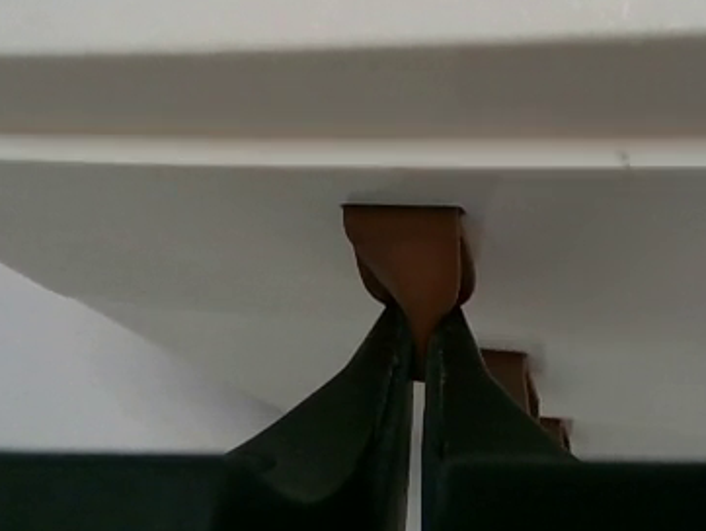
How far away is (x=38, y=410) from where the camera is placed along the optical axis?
0.397 meters

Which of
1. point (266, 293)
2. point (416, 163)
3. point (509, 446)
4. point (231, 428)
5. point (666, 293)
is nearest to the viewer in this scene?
point (509, 446)

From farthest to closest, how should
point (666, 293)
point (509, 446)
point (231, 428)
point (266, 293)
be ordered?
1. point (231, 428)
2. point (266, 293)
3. point (666, 293)
4. point (509, 446)

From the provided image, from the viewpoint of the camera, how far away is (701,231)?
10.7 cm

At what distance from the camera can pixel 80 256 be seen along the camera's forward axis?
17.5 cm

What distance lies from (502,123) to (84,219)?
0.089 meters

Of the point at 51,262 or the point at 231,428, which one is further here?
the point at 231,428

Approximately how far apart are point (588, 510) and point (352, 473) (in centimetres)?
4.4

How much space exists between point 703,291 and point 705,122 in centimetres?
4.8

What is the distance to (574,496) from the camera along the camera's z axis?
32 millimetres

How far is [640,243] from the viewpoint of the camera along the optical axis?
0.376 ft

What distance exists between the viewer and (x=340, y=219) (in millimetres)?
129

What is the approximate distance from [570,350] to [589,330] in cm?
1.4

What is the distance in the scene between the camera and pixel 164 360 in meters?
0.385

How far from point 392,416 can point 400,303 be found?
37 millimetres

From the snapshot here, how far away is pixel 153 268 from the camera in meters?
0.173

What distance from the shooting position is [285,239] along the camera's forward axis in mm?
142

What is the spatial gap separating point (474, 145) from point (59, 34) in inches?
2.29

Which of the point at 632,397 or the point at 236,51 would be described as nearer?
the point at 236,51

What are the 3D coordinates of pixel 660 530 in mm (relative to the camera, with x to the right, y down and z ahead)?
(13, 11, 31)

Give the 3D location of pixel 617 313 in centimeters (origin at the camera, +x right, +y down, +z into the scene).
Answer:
(5.1, 0.9, 14.3)

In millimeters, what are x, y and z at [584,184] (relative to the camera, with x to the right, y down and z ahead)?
(32, -11, 102)
